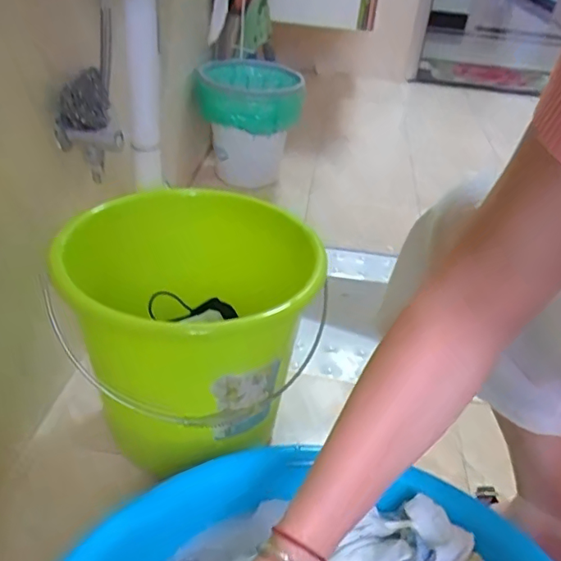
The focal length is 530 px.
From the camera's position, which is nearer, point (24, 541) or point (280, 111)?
point (24, 541)

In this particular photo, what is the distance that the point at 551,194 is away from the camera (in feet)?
1.018

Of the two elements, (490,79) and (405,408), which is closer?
(405,408)

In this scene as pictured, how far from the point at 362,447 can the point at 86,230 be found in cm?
46.8

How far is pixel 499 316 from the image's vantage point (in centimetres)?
35.3

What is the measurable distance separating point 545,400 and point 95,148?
24.13 inches

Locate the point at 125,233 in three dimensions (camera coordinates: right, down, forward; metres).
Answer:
(-0.206, -0.062, 0.711)

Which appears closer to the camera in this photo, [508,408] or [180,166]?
[508,408]

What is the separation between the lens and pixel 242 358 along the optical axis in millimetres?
573

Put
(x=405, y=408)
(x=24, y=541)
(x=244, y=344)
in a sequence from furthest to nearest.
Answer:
(x=24, y=541), (x=244, y=344), (x=405, y=408)

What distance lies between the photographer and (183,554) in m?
0.527

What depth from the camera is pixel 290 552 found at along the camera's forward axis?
339 mm

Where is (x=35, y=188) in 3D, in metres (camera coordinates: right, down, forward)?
(-0.536, -0.202, 1.178)

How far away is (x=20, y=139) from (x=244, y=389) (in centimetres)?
68.2

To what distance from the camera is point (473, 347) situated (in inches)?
14.15

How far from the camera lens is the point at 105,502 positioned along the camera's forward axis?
0.729 metres

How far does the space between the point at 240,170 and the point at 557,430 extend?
1.145m

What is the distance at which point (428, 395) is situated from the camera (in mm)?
363

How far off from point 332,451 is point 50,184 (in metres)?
1.074

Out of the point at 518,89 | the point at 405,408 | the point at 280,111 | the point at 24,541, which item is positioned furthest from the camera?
the point at 518,89

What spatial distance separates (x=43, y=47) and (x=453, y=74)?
2368 mm

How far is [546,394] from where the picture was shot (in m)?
0.525

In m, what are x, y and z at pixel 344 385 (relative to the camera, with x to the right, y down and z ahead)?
(0.112, 0.183, 0.921)
